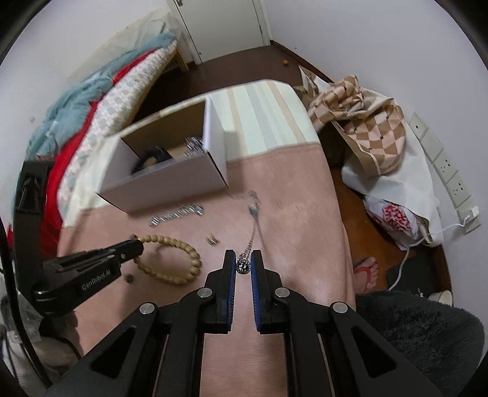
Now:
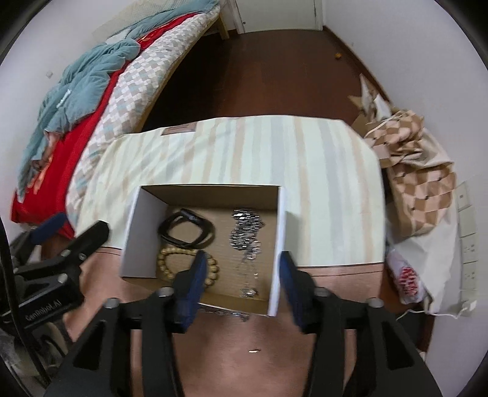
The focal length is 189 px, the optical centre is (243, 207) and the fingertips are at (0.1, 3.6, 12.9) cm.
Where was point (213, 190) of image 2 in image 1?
[165, 124]
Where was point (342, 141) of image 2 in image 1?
[261, 87]
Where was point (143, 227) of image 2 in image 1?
[122, 169]
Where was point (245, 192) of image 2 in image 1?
[186, 118]
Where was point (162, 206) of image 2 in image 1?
[136, 158]
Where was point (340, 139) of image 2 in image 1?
[260, 87]
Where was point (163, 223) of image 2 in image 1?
[136, 168]
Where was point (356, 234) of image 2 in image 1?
[282, 128]
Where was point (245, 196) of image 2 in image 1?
[188, 121]
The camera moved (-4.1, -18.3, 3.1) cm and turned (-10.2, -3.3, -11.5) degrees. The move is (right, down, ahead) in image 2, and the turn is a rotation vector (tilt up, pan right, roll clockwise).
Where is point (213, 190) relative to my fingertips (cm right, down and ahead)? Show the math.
In image 1: (165, 124)
Lens distortion: too large to triangulate
Depth by eye ~ 20.3 cm
Right of the camera = (x - centre x) * depth / focal length = (213 - 243) * 20.3 / 189 = -3.2 cm
Down from the camera = (y - centre y) * depth / focal length = (190 - 207) * 20.3 / 189 = -1.8 cm
From the fingertips = (right, down, depth) - fingertips = (-3.2, -1.8, 20.3) - (0.1, 3.6, 12.9) = (-3.3, -5.4, 7.4) cm
Between the fingers? no
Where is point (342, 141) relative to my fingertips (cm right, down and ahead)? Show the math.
In image 1: (261, 87)
Lens distortion: too large to triangulate
Depth by eye ~ 24.2 cm
Right of the camera ~ 14.8 cm
Down from the camera ~ -9.8 cm
From the fingertips = (right, down, depth) - fingertips = (14.8, -9.8, 24.2) - (0.1, 3.6, 12.9) = (14.7, -13.4, 11.3) cm
Between the fingers? no
